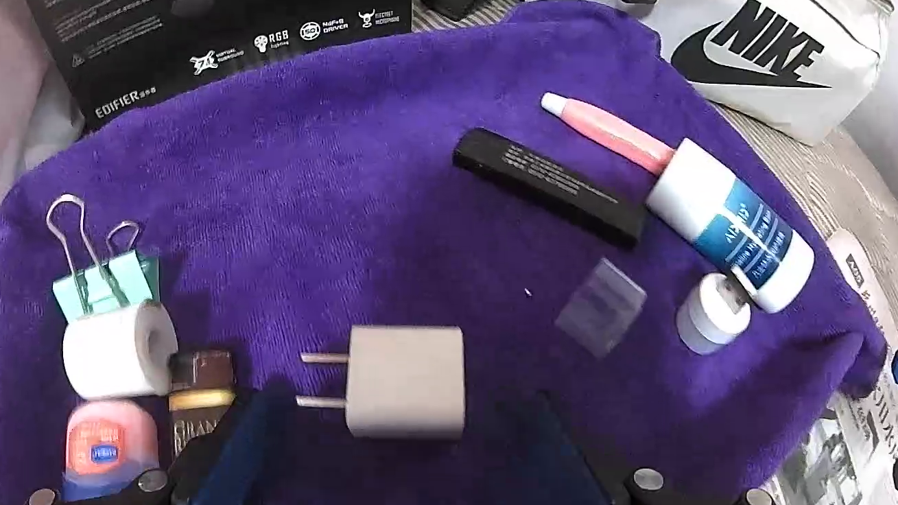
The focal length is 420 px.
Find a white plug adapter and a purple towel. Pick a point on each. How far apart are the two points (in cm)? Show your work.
White plug adapter: at (407, 391), depth ≈ 9.7 cm
Purple towel: at (337, 191), depth ≈ 15.9 cm
Gap in the image plane ≈ 6.6 cm
Depth gap = 15.9 − 9.7 = 6.2 cm
Distance = √(gap in the image plane² + depth gap²) = √(6.6² + 6.2²) = 9.1 cm
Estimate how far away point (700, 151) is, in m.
0.128
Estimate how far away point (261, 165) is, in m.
0.165
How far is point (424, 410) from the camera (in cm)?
9.5
